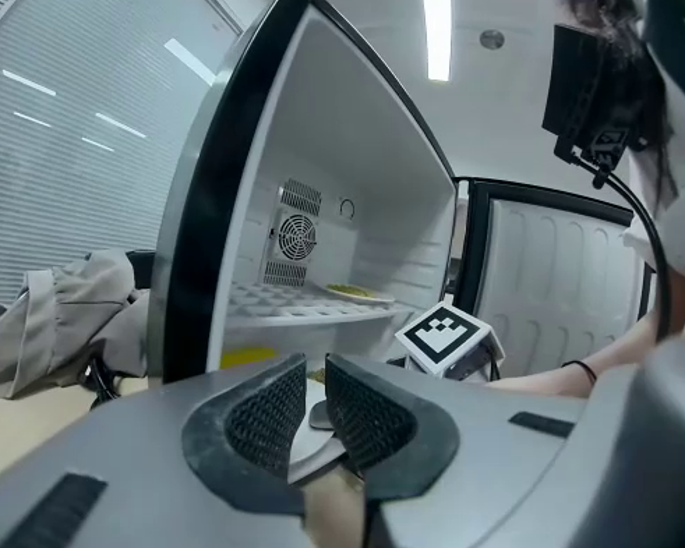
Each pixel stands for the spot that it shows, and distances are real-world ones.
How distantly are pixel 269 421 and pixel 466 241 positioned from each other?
38.0 centimetres

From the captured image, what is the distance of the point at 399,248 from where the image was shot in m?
0.426

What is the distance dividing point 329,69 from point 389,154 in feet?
0.537

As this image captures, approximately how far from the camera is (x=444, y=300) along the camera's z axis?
37.2 centimetres

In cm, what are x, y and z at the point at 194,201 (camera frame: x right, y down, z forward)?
(-6.4, -3.1, 7.4)

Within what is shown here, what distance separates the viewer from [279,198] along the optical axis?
1.064ft

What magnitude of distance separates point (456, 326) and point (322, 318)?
0.413 feet

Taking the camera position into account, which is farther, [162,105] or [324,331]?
[162,105]

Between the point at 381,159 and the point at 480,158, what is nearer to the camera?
the point at 381,159

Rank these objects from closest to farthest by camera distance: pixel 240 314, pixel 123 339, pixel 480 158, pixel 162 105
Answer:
pixel 240 314 → pixel 123 339 → pixel 162 105 → pixel 480 158

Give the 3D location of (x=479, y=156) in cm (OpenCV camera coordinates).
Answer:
(173.0, -137.4, 217.4)

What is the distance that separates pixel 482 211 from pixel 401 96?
0.250 meters

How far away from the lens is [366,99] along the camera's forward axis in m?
0.176

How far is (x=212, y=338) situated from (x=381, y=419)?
0.277ft

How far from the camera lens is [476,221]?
0.338m

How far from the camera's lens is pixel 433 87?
2.117m

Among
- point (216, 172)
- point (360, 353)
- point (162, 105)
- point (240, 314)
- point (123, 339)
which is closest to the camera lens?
point (216, 172)

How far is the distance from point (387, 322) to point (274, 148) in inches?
15.02

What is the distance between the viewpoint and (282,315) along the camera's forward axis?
7.09 inches

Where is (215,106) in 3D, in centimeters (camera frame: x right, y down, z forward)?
(-6.1, -8.2, 7.2)

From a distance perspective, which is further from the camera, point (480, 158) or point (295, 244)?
point (480, 158)

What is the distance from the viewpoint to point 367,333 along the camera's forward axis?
1.476ft

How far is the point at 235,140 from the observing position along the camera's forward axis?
79 mm
